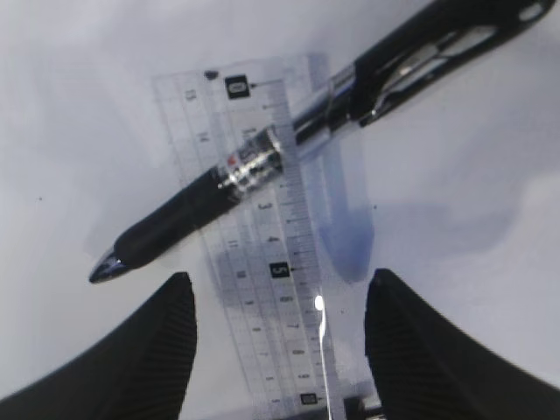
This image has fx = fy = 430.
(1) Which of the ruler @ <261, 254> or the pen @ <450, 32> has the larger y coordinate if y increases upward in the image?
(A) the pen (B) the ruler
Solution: (A)
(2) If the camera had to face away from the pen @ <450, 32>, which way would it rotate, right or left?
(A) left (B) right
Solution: (A)
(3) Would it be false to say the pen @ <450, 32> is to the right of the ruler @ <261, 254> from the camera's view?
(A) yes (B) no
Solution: (B)
